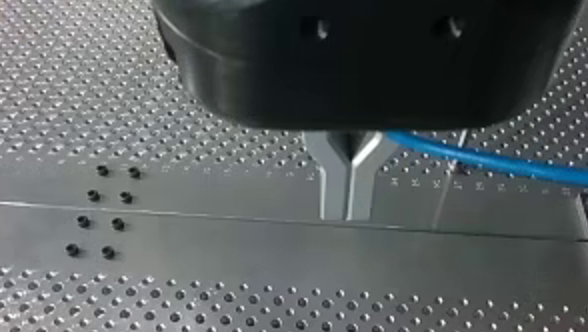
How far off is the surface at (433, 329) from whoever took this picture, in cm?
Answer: Approx. 47.5 cm
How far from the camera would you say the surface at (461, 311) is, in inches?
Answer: Approx. 19.1 in
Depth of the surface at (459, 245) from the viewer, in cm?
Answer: Approx. 52.7 cm
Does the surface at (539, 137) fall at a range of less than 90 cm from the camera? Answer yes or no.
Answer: Yes
